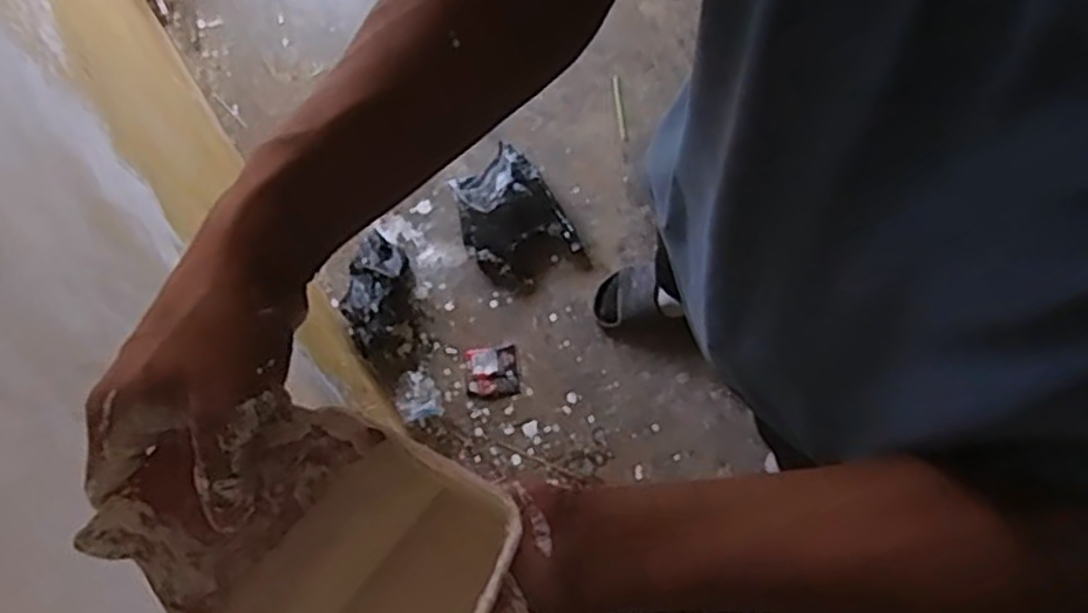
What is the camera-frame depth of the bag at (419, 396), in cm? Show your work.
Edge pixels: (419, 369), (419, 420)
Real size parallel to the image plane ≈ 9.0 cm
Size in the image = 420 - 369 = 51 px
Focal length ≈ 810 px
Depth = focal length * real size / size in the image = 810 * 9.0 / 51 = 142.9 cm
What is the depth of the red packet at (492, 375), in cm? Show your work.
Edge pixels: (465, 371), (519, 371)
Real size parallel to the image plane ≈ 9.7 cm
Size in the image = 519 - 465 = 54 px
Depth = focal length * real size / size in the image = 810 * 9.7 / 54 = 145.5 cm
